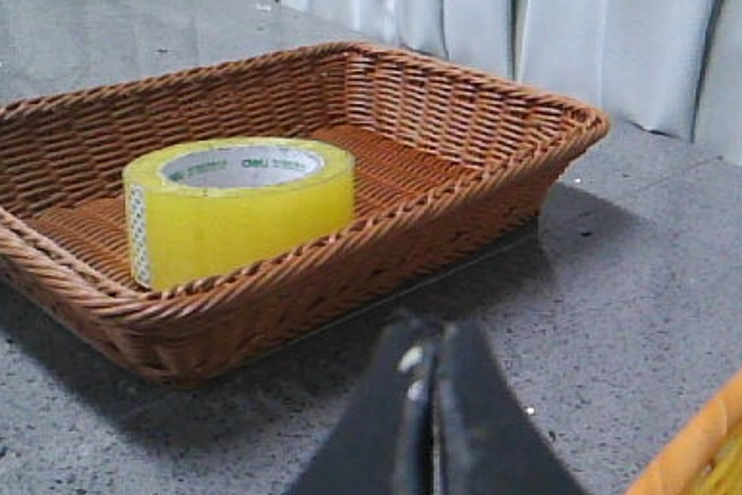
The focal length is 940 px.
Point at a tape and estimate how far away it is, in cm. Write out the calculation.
Position in the image: (224, 203)
Opposite edges: (127, 227), (353, 171)
Size in the image = sqrt((353 - 127)**2 + (227 - 171)**2) = 233 px
True size ~ 10.7 cm
Depth = focal length * true size / size in the image = 940 * 10.7 / 233 = 43.2 cm
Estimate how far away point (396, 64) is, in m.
0.673
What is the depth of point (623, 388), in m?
0.429
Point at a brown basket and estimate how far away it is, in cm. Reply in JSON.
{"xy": [459, 149], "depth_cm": 63.4}
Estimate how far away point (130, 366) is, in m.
0.401
